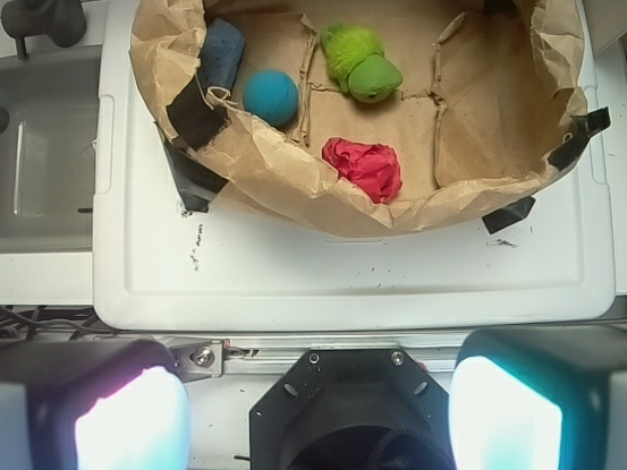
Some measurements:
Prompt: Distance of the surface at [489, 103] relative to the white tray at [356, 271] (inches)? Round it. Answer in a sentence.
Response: Measured in 3D, the distance from the white tray at [356, 271] to the surface at [489, 103] is 7 inches.

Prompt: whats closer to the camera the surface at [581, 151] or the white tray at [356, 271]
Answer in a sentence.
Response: Of the surface at [581, 151] and the white tray at [356, 271], the camera is closer to the surface at [581, 151].

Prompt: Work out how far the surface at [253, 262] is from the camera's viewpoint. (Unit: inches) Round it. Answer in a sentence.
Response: In camera coordinates, the surface at [253, 262] has a depth of 11 inches.

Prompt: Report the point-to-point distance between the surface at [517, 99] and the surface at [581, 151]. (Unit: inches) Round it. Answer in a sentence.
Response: The segment joining the surface at [517, 99] and the surface at [581, 151] has a length of 5 inches.

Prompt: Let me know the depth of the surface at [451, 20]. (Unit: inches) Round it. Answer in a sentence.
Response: The range from the camera to the surface at [451, 20] is 12 inches.

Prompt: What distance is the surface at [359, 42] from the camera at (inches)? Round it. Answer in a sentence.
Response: The range from the camera to the surface at [359, 42] is 11 inches.

